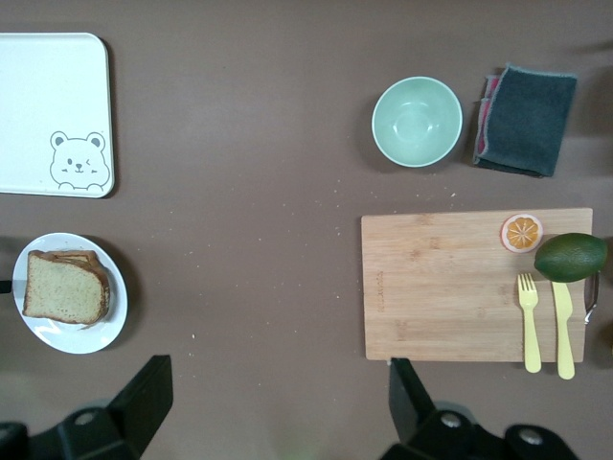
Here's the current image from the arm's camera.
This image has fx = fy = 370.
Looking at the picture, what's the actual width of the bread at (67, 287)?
13.9 centimetres
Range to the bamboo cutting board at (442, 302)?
57.6 centimetres
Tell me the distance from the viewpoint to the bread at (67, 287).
62.0 centimetres
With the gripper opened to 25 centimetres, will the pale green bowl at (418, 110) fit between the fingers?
yes
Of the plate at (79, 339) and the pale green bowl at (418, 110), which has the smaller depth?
the pale green bowl
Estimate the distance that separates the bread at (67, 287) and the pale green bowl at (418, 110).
63.2 centimetres
